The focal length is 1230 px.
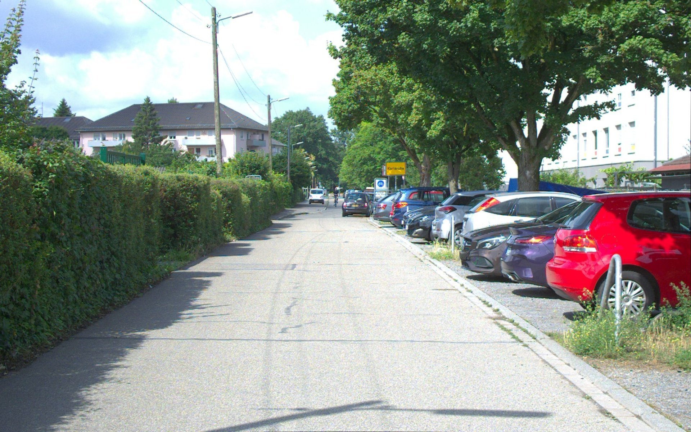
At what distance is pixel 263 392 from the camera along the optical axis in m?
9.29

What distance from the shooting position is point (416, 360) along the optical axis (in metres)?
11.0

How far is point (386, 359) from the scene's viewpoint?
11059 mm

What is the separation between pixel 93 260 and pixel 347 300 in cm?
422

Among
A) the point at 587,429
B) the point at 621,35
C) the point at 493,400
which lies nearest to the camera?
the point at 587,429

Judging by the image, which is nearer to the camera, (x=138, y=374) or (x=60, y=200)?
(x=138, y=374)

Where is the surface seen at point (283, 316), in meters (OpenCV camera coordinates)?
(-0.70, 1.23, 14.57)

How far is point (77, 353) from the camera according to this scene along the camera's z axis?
36.7 feet

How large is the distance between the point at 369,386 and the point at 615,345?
2626 millimetres

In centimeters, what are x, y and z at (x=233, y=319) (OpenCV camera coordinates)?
(-126, 123, 1416)

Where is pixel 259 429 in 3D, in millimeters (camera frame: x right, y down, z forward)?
(-538, 1385, 7896)

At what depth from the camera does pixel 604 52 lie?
2318 centimetres

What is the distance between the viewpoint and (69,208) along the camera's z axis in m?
12.4

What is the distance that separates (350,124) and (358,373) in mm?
47022

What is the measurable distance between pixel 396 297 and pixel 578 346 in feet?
20.5

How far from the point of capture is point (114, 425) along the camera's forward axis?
7905 millimetres

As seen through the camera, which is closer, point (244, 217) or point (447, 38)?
point (447, 38)

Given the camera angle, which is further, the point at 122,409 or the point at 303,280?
the point at 303,280

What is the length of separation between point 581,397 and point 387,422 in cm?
182

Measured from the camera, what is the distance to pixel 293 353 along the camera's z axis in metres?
11.3

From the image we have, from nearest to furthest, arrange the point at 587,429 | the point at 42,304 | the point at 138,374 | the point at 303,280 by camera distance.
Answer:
the point at 587,429
the point at 138,374
the point at 42,304
the point at 303,280

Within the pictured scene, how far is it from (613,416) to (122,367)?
416cm

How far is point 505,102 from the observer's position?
25.9 m
